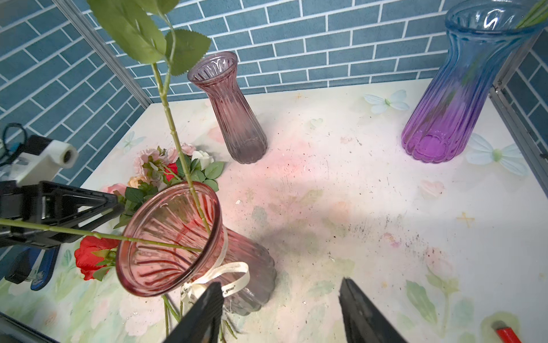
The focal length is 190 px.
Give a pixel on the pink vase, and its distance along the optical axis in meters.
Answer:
[148, 267], 0.176 meters

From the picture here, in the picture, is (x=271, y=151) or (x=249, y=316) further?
(x=271, y=151)

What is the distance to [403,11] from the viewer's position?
46.0 centimetres

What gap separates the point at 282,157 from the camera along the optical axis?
0.489 metres

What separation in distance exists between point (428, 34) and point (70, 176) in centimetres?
112.1

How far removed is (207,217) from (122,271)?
78mm

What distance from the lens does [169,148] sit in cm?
61.1

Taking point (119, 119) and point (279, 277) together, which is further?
point (119, 119)

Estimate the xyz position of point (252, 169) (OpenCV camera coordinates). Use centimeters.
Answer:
(-6.7, -2.3, 48.8)

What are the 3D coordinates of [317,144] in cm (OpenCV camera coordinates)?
(9.9, -8.2, 48.5)

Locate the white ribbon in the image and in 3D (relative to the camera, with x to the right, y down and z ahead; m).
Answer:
(231, 288), at (-0.043, 0.092, 0.175)

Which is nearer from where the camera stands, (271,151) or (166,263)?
(166,263)

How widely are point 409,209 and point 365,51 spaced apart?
0.428 meters

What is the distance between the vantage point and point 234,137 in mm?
440

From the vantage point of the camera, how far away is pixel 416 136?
371 millimetres

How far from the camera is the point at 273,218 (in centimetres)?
40.1

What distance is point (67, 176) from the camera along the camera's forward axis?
62.9 centimetres

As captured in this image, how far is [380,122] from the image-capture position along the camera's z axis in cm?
47.9

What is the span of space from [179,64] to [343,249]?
33.5 centimetres
